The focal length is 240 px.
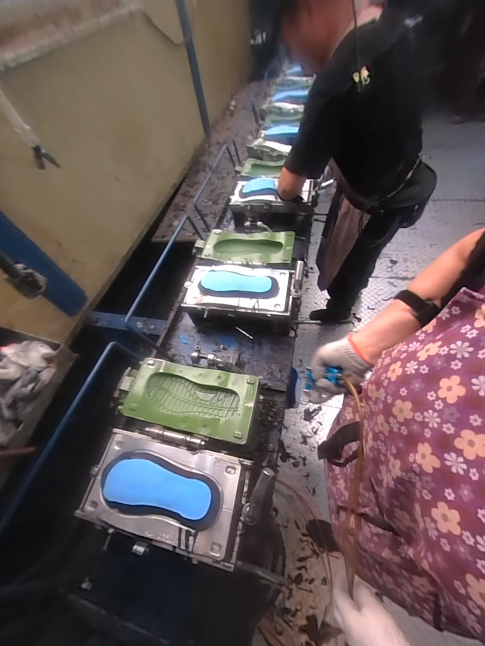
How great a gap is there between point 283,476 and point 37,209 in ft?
5.526

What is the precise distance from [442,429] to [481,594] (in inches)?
4.04

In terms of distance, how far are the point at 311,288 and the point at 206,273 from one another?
120.7 centimetres

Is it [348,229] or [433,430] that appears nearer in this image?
[433,430]

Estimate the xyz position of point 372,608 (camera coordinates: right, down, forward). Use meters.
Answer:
(0.195, 0.429, 0.367)

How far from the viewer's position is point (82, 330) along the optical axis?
4.149 ft

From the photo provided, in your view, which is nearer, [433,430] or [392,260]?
[433,430]

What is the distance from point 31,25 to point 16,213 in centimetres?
69.1

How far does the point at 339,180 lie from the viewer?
100.7cm

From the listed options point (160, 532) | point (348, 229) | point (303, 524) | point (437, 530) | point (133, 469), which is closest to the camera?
point (437, 530)

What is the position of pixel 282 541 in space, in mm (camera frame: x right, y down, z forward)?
(182, 1006, 1127)

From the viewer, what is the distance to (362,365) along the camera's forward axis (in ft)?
1.436

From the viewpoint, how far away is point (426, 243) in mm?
2156

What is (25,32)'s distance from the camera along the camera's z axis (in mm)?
921

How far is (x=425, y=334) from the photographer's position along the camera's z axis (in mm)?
260

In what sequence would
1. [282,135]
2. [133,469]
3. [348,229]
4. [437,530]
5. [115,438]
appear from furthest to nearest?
1. [282,135]
2. [348,229]
3. [115,438]
4. [133,469]
5. [437,530]

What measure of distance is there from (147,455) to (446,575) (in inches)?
22.15

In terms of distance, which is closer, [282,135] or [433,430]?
[433,430]

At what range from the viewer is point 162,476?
549 millimetres

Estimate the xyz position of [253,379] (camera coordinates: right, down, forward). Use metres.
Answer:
(0.029, 0.152, 0.653)

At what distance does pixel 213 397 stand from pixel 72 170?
4.162ft

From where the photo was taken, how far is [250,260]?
36.60 inches

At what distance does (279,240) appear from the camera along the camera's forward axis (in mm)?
982
